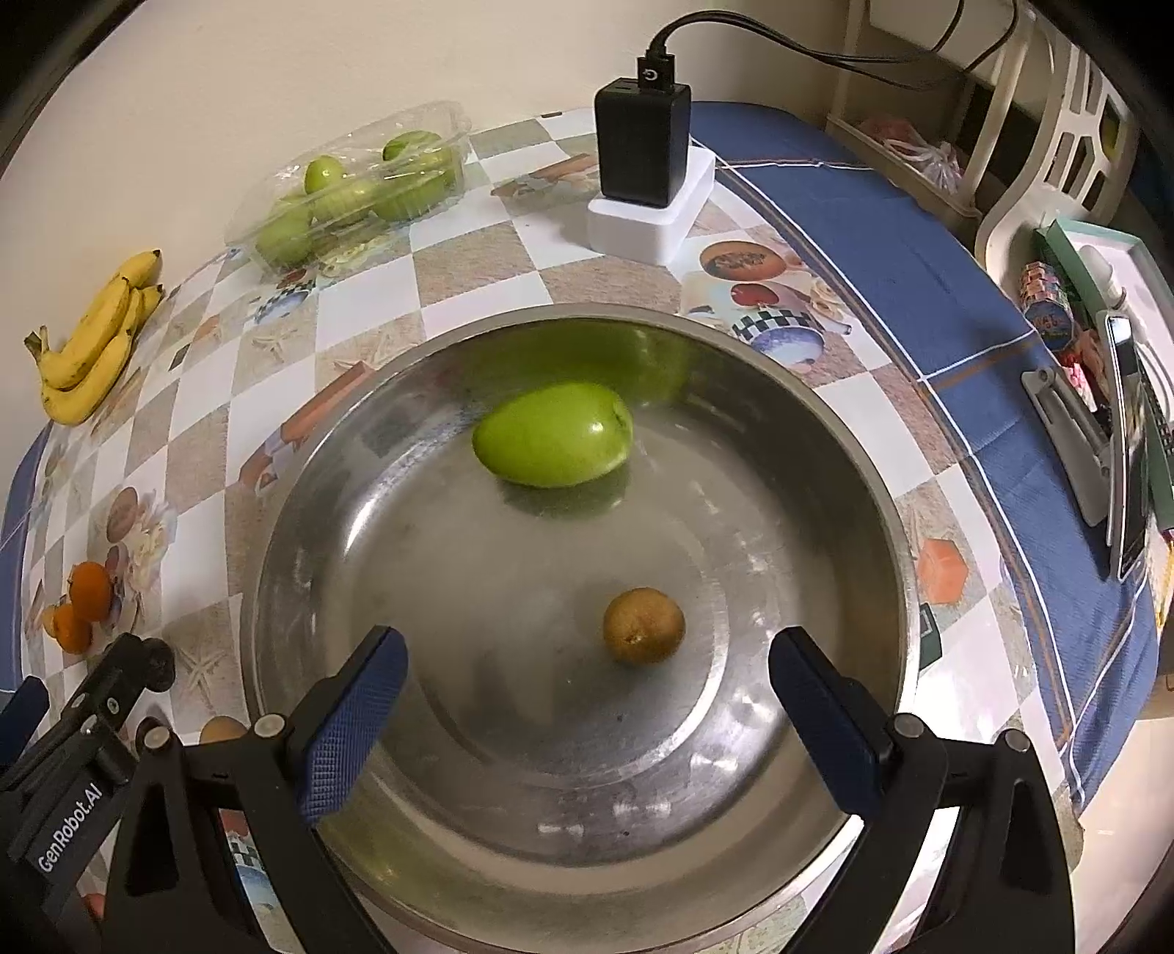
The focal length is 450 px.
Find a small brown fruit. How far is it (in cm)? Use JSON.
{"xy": [642, 621], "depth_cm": 13.0}
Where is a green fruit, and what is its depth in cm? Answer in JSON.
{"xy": [560, 435], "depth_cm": 14.6}
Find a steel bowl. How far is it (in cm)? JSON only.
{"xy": [544, 796], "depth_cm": 13.2}
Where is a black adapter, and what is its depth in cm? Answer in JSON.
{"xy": [654, 177], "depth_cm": 17.7}
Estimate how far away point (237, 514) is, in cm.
17.9
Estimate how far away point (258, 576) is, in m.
0.134
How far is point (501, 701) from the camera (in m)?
0.145
